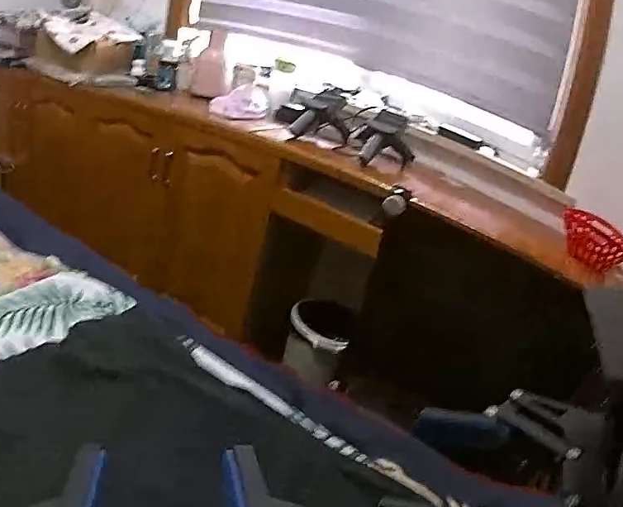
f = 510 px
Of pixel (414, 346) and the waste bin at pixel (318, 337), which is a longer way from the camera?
waste bin at pixel (318, 337)

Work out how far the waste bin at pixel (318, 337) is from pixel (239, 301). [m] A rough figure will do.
0.26

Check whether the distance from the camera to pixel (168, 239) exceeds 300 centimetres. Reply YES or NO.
NO

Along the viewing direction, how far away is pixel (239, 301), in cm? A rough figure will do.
147

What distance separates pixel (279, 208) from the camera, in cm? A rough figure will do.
133

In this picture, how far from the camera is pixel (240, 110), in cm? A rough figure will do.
141

